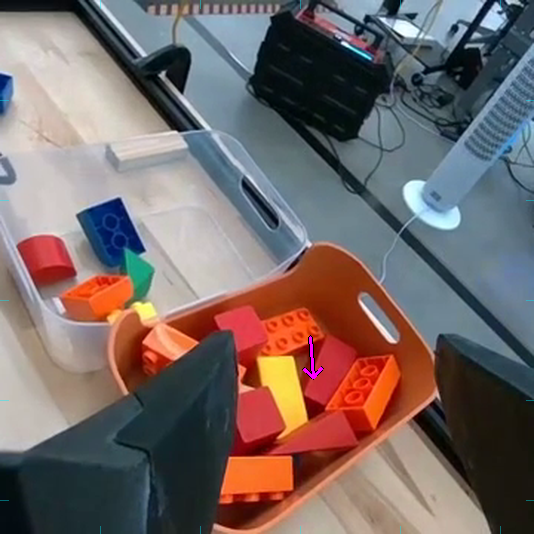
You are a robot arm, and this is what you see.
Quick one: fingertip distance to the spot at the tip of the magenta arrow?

26.4 cm

